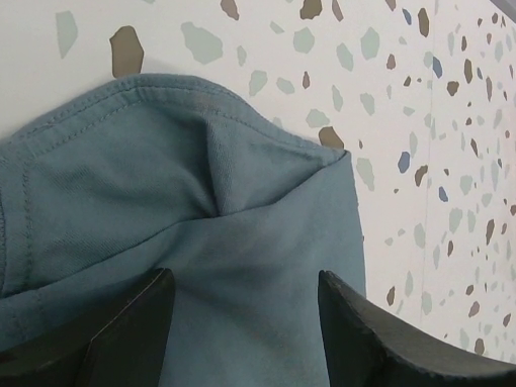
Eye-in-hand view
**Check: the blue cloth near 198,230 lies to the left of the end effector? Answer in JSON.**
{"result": true}

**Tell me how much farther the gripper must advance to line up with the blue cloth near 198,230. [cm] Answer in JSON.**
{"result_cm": 1.7}

